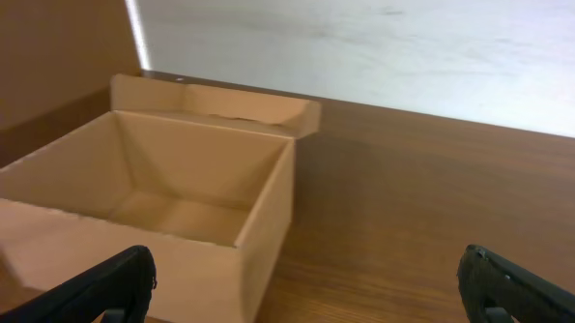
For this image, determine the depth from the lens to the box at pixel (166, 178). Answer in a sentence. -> It's about 34.5 cm away.
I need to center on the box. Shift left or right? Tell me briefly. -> Left, that's it.
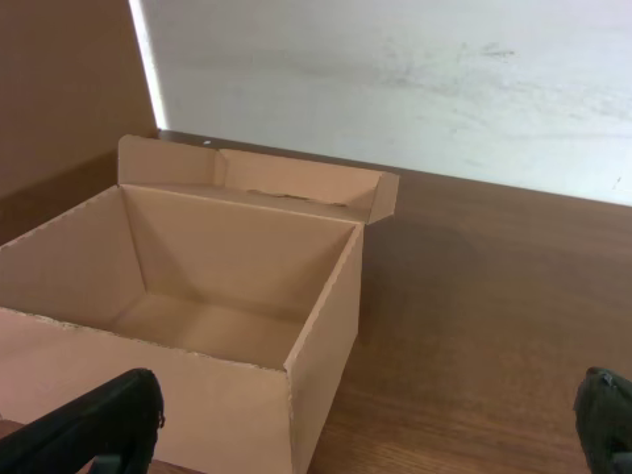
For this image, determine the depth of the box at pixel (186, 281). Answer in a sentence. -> It's about 35.3 cm away.
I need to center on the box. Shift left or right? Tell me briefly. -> Left, that's it.
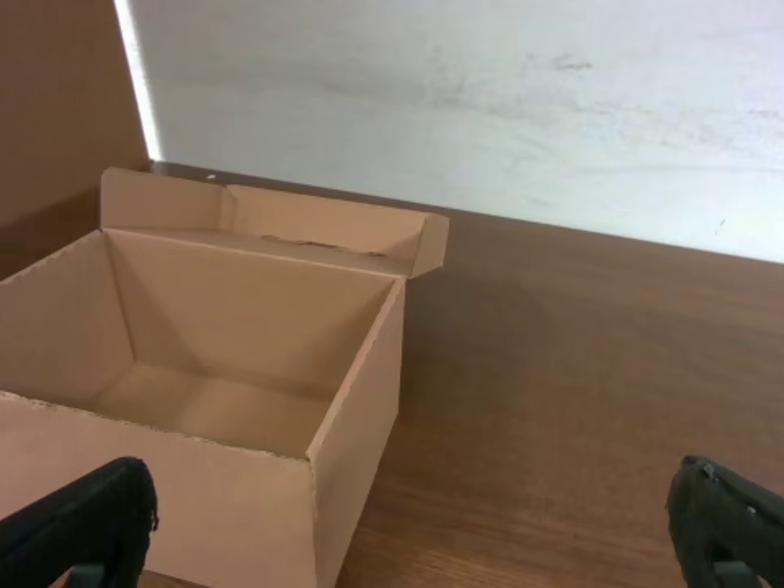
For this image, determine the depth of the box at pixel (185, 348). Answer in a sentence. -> It's about 35.3 cm away.
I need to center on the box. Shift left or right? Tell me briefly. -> Left, that's it.
